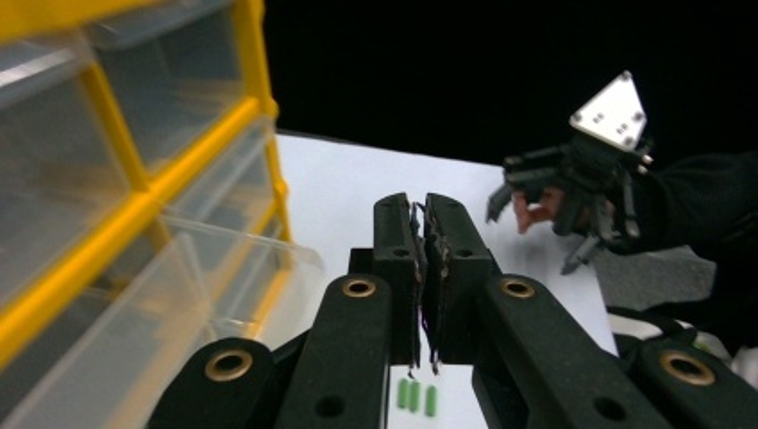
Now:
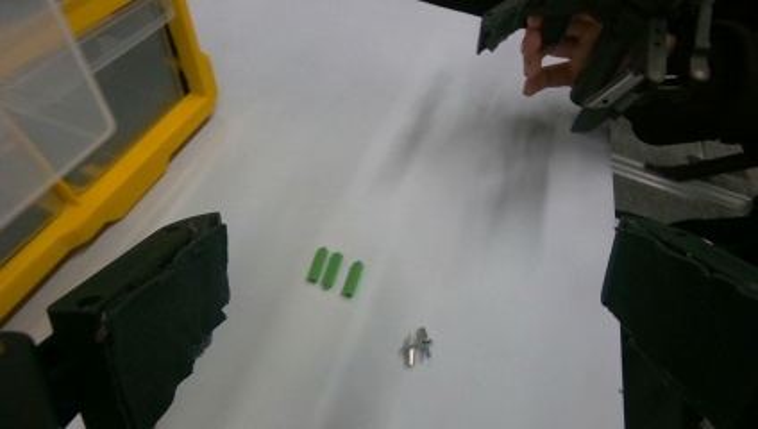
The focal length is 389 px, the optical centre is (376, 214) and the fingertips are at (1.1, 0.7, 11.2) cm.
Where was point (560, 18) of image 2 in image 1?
[536, 190]
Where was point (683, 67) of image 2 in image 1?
[622, 226]
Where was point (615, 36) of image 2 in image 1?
[574, 200]
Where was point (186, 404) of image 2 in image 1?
out of view
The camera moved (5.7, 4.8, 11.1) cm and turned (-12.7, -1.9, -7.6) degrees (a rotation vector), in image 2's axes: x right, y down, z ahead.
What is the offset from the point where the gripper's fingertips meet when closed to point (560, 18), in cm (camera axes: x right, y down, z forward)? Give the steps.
Match in image 1: (536, 190)
Lens distortion: small
Without the rotation = (536, 190) rotated by (12.7, 1.9, 7.6) degrees = (565, 124)
Shift in y = 124 - 18 = 106 px
Pixels from centre = 124 - 214 = -90 px
Depth = (focal length * move down - pixels from centre * move ahead) / shift = (389 * 4.8 - (-90) * 11.1) / 106 = (1867.2 - (-999)) / 106 = 2866.2 / 106 = 27.0 cm
Right of the camera ≈ 12.9 cm
Down from the camera ≈ -13.7 cm
From the fingertips = (right, down, depth) - fingertips = (12.9, -13.7, 27.0) - (1.1, 0.7, 11.2) = (11.8, -14.4, 15.8) cm
Between the fingers? no
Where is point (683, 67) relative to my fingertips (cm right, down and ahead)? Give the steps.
Match in image 1: (622, 226)
Lens distortion: small
Without the rotation = (622, 226) rotated by (12.7, 1.9, 7.6) degrees = (645, 173)
Shift in y = 173 - 67 = 106 px
Pixels from centre = 173 - 214 = -41 px
Depth = (focal length * move down - pixels from centre * move ahead) / shift = (389 * 4.8 - (-41) * 11.1) / 106 = (1867.2 - (-455.1)) / 106 = 2322.3 / 106 = 21.9 cm
Right of the camera ≈ 17.5 cm
Down from the camera ≈ -8.4 cm
From the fingertips = (right, down, depth) - fingertips = (17.5, -8.4, 21.9) - (1.1, 0.7, 11.2) = (16.4, -9.1, 10.7) cm
Between the fingers? no
